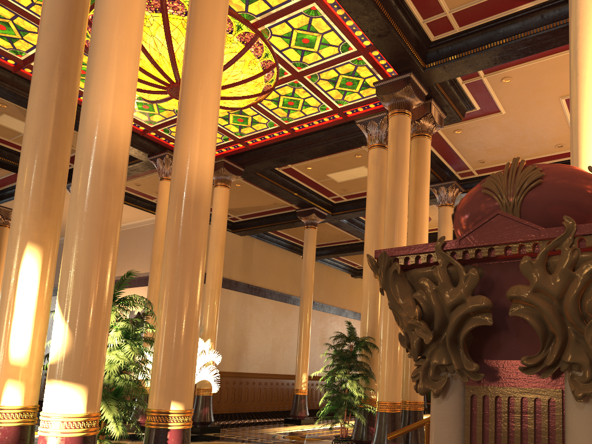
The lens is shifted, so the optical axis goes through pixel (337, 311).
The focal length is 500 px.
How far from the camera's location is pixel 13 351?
12.4 feet

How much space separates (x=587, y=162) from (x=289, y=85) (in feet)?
23.6

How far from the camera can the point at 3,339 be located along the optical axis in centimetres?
377

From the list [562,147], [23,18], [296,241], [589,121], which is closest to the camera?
[589,121]

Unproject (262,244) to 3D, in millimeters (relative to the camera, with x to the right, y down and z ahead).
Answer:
(-2652, -2380, 17930)

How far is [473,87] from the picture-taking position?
28.0 ft

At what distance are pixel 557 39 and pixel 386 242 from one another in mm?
3531

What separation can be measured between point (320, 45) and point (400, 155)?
2045 mm

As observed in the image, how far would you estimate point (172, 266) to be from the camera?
13.4 feet

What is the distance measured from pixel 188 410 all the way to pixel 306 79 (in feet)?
21.2

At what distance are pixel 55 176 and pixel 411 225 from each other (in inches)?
219

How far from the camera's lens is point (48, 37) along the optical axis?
4.10 metres

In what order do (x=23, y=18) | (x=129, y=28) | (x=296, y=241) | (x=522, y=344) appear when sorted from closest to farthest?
(x=522, y=344) → (x=129, y=28) → (x=23, y=18) → (x=296, y=241)

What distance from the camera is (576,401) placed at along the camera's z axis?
758 millimetres

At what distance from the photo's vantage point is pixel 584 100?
254 centimetres

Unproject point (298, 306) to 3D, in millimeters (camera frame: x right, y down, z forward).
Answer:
(-1447, -212, 19618)

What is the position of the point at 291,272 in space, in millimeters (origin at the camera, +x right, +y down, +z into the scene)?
(-1709, -1520, 19318)

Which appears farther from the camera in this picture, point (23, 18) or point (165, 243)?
point (23, 18)

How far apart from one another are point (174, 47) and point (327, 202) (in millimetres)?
7404

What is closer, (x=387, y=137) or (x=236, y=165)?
(x=387, y=137)

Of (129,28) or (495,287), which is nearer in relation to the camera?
(495,287)

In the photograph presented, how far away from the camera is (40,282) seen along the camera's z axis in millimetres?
3912

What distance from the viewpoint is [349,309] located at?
74.9ft
